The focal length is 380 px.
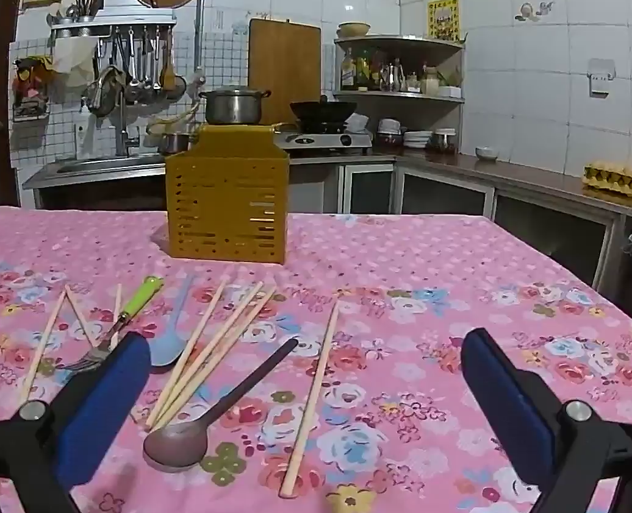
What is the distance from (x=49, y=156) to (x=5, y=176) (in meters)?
0.25

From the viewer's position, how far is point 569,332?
0.32 m

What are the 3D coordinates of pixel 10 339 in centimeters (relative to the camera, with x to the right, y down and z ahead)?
(-27.6, 8.4, 25.3)

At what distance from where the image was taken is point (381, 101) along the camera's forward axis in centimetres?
212.0

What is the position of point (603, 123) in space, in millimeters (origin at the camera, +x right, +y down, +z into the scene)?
(1307, -555, 1244)

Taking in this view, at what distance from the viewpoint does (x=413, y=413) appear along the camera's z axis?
23.6cm

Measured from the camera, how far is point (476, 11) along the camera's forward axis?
1628 millimetres

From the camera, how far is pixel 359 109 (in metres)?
2.11

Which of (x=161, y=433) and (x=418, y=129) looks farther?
(x=418, y=129)

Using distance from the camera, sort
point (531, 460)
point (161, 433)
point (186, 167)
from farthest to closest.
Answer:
point (186, 167) → point (161, 433) → point (531, 460)

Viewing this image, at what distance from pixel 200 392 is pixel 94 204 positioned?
3.801 feet

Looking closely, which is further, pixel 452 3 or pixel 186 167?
pixel 452 3

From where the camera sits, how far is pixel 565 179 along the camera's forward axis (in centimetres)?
130.0

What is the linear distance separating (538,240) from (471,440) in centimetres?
122.7

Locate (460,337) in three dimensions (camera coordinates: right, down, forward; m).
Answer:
(0.132, 0.076, 0.321)

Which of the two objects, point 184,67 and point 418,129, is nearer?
point 184,67

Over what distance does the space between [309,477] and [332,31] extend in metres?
2.24

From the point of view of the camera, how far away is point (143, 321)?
32.1cm

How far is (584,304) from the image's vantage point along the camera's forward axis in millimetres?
363

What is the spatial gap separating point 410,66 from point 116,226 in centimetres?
195.1

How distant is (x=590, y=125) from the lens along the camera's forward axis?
1304mm

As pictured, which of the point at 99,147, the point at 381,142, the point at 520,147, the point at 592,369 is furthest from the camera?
the point at 381,142

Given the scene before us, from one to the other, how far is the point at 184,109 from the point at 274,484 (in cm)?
177.5
